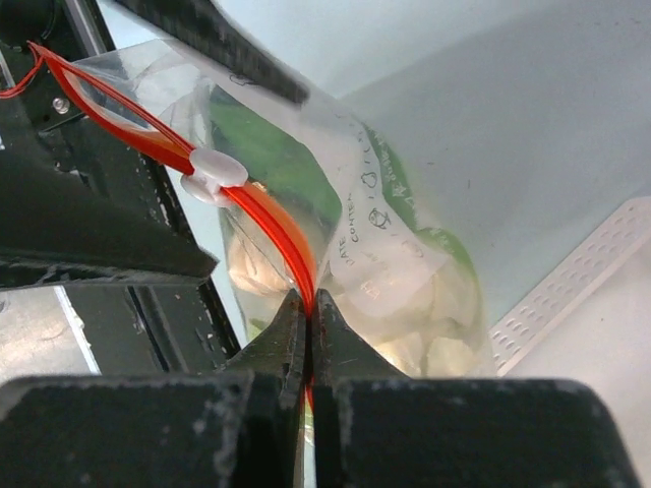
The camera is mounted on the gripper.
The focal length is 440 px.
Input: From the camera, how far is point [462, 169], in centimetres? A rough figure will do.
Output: Around 38 centimetres.
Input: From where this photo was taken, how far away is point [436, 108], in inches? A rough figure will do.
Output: That's 15 inches.
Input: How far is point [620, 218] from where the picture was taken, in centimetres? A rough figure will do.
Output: It's 36 centimetres away.
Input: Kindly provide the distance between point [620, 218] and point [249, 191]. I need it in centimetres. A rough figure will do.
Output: Roughly 35 centimetres in a straight line.
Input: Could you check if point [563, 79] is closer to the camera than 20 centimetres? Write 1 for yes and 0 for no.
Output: 0
